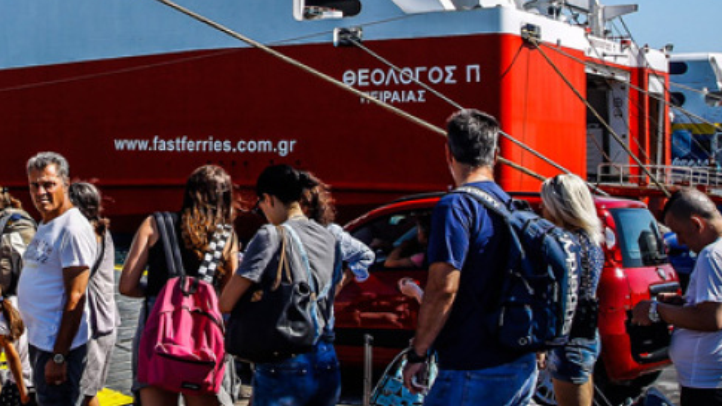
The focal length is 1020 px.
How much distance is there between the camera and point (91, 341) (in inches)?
167

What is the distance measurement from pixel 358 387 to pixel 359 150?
7628 mm

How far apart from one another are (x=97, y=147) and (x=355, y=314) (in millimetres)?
10773

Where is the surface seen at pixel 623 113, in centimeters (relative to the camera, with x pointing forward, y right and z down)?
(1714, 405, -143)

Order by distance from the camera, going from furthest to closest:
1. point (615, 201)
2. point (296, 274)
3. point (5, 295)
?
point (615, 201) → point (5, 295) → point (296, 274)

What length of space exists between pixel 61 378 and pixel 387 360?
352cm

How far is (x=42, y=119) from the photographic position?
58.0 feet

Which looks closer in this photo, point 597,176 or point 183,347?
point 183,347

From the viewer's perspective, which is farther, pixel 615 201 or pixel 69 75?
pixel 69 75

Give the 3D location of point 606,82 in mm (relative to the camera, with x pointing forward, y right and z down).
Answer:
(16604, 3689, -1869)

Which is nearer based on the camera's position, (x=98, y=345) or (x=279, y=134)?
(x=98, y=345)

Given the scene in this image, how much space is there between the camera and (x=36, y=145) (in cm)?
1766

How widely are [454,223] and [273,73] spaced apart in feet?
39.8

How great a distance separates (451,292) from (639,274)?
374 cm

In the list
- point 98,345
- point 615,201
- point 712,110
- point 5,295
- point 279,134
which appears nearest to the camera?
point 98,345

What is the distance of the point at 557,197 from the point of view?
170 inches

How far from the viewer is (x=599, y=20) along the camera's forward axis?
18.1 meters

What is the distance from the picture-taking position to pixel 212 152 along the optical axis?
51.8 ft

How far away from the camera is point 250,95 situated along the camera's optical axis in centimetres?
1549

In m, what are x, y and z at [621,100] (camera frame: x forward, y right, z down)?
(17.16, 4.03, -1.64)

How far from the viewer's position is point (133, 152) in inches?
650

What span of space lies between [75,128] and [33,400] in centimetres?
1267

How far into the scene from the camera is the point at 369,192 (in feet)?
48.2
